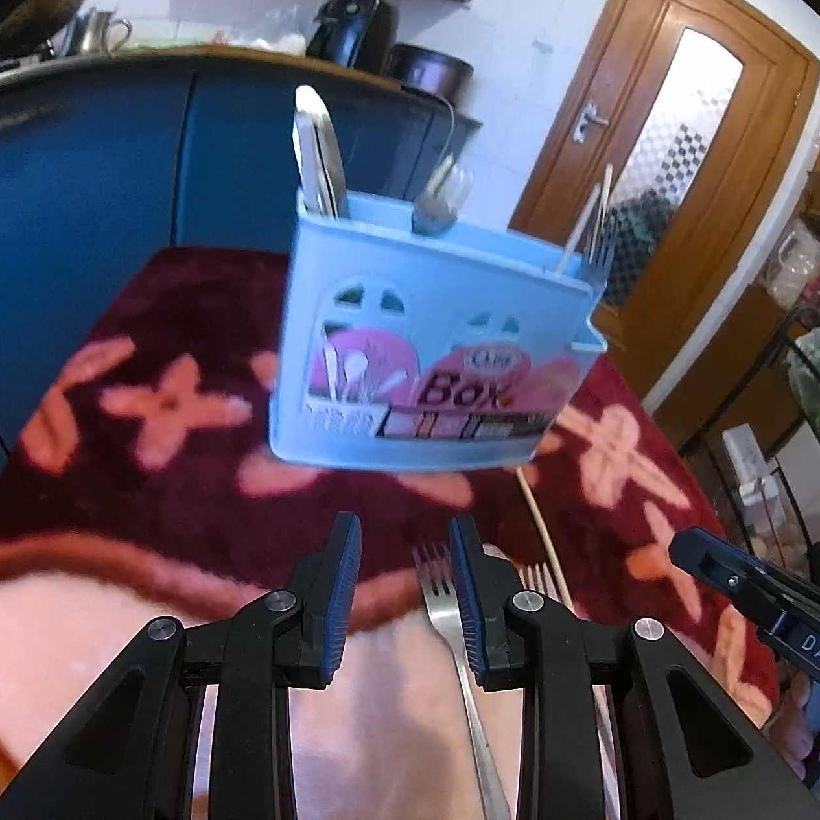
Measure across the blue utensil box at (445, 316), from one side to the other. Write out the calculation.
Actual size ≈ 15.1 cm
Opposite edges: (425, 471), (458, 222)
Size in the image = √((458 - 425)² + (471 - 222)²) = 251 px
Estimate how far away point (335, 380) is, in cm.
19.1
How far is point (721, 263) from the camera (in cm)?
110.1
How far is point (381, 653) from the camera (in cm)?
15.7
